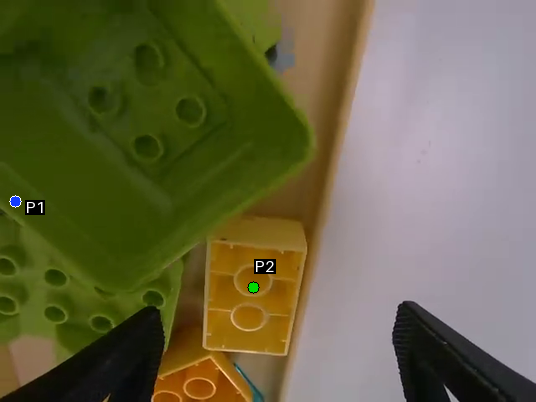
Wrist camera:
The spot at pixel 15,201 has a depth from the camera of 7 cm.
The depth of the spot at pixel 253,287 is 12 cm.
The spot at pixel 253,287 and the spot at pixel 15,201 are 7 cm apart.
